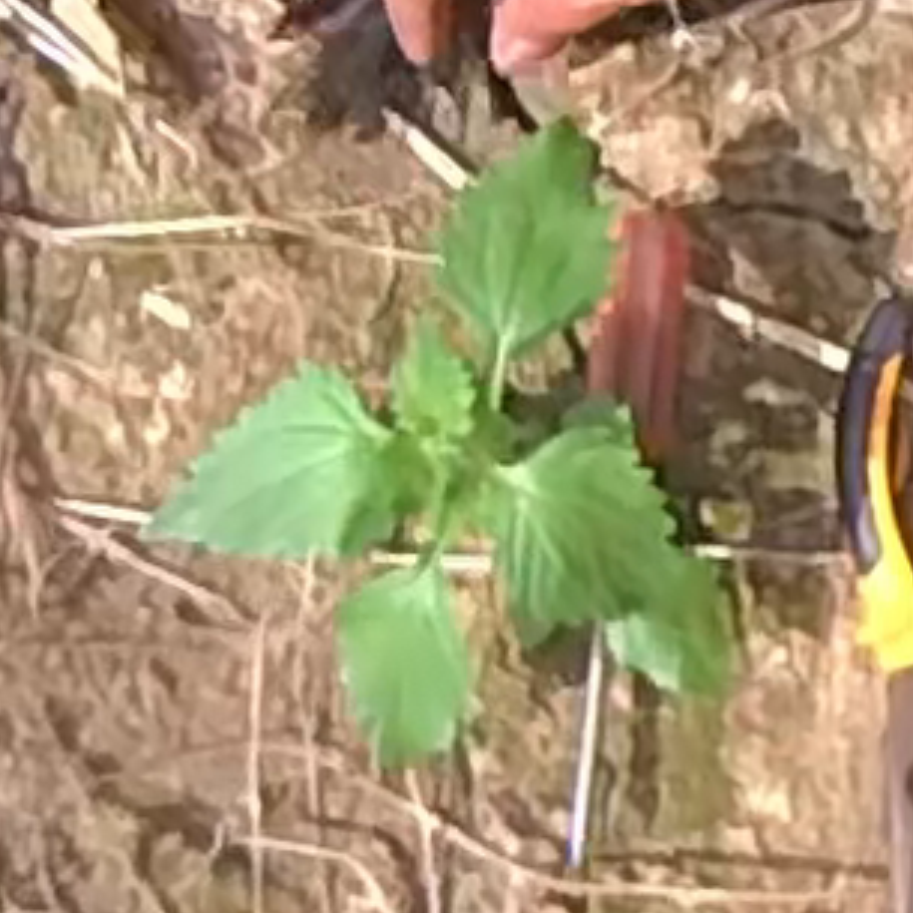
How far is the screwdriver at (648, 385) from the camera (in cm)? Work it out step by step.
Edges: (640, 207), (582, 863)
True span across the view ≈ 16.9 cm
Span in the image = √((640 − 582)² + (863 − 207)²) = 659 px
Focal length ≈ 2040 px
Depth = focal length × true span / span in the image = 2040 × 16.9 / 659 = 52.3 cm
